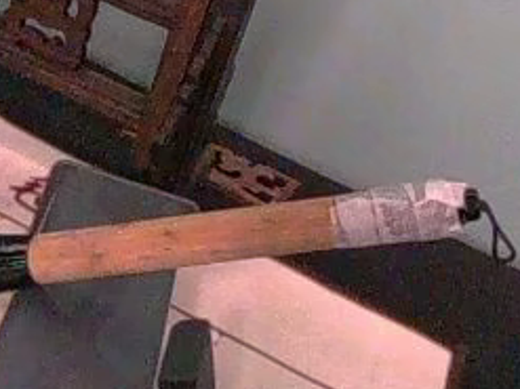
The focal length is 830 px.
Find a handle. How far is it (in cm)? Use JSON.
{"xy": [409, 213], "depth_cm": 20.4}
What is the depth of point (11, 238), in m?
0.223
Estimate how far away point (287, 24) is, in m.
0.438
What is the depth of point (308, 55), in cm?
44.2
